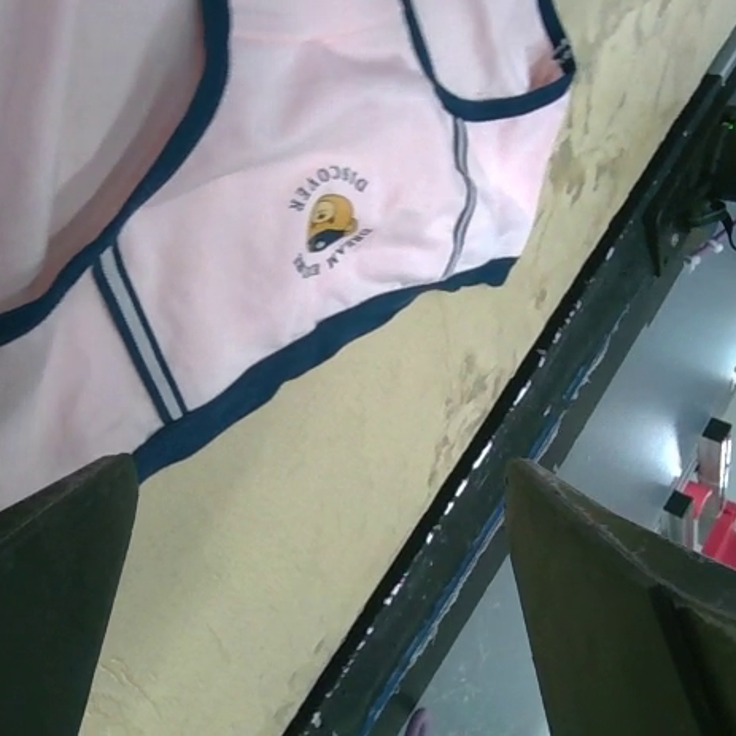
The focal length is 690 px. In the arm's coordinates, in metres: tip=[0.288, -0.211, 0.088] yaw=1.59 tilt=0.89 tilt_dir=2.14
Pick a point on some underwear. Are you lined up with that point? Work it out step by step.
Underwear: pixel (92, 223)
Where the gripper would land if it went straight down: (130, 364)
Offset right in the picture ≈ -0.006 m
Offset up in the picture ≈ 0.043 m
Picture right, in the arm's axes = (cos(yaw), sin(yaw)) = (cos(1.59), sin(1.59)) = (-0.019, 1.000)
Picture up, in the arm's axes = (-sin(yaw), cos(yaw)) = (-1.000, -0.019)
Move = offset right · picture right + offset up · picture up = -0.006 · (-0.019, 1.000) + 0.043 · (-1.000, -0.019) = (-0.043, -0.007) m
Goal = tip + move = (0.288, -0.211) + (-0.043, -0.007) = (0.245, -0.218) m
Distance to move = √((-0.043)² + (-0.007)²) = 0.044 m
Lined up (within 0.02 m)? 0.044 ≥ 0.02, so no
